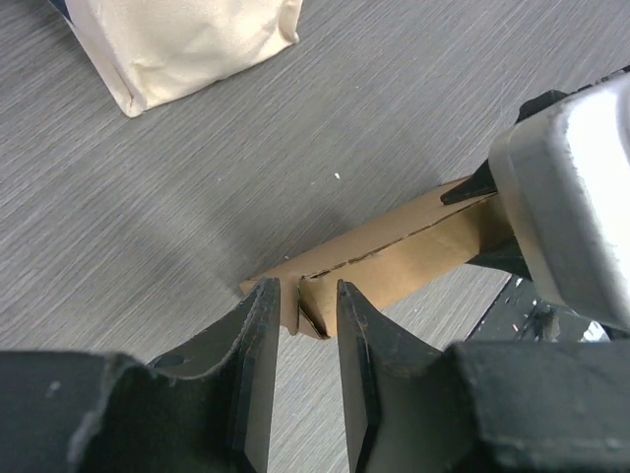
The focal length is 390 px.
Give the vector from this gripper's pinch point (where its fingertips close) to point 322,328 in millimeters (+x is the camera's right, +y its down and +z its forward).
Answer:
(6, 20, 17)

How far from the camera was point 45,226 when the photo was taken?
0.251 meters

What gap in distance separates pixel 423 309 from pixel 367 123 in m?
0.170

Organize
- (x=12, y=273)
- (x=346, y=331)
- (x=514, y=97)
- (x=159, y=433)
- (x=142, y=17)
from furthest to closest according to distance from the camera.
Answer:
(x=514, y=97)
(x=12, y=273)
(x=142, y=17)
(x=346, y=331)
(x=159, y=433)

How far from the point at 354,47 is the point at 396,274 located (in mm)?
243

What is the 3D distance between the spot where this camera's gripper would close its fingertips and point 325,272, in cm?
2.0

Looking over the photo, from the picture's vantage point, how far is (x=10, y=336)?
24.0cm

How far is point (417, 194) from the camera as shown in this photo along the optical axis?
34.6cm

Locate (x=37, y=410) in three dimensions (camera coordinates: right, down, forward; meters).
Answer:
(-0.022, 0.014, 0.031)

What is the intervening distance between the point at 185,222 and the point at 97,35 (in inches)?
4.89

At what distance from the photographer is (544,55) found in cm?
41.3

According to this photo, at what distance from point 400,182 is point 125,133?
0.222 metres

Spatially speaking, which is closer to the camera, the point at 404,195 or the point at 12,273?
the point at 12,273

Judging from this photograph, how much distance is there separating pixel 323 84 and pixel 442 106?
0.120 m

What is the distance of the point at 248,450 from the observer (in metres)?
0.075

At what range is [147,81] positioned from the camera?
259mm

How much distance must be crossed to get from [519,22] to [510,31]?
0.018m

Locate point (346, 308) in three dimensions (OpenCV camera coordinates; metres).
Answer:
(0.009, 0.020, 0.109)

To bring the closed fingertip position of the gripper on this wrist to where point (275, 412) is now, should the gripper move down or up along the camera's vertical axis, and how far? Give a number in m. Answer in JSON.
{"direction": "down", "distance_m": 0.113}

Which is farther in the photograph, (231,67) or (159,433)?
(231,67)

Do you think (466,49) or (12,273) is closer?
(12,273)

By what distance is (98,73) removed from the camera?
0.268 meters

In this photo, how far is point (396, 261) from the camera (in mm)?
177

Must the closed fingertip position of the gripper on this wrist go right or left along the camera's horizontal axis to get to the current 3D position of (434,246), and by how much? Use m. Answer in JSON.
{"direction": "right", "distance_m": 0.060}

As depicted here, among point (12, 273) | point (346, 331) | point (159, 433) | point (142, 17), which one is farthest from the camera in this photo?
point (12, 273)

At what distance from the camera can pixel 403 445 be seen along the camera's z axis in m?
0.054

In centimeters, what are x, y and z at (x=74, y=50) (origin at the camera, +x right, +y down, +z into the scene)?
(-16.7, -13.0, 26.4)
